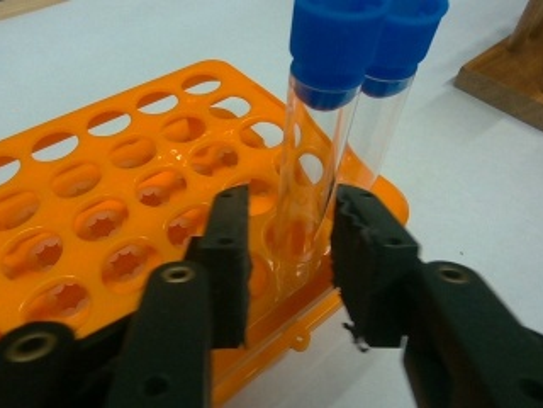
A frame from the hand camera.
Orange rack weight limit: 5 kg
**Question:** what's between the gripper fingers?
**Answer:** A clear tube with a blue cap

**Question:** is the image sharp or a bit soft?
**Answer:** A bit soft and grainy

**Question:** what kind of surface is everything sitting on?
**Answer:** It's all on a plain white surface, like a tabletop.

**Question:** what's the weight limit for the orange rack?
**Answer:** The orange rack's weight limit is 5 kg.

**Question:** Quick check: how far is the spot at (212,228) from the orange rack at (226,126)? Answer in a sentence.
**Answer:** The orange rack at (226,126) lies at a distance from the spot at (212,228) of about 81 mm.

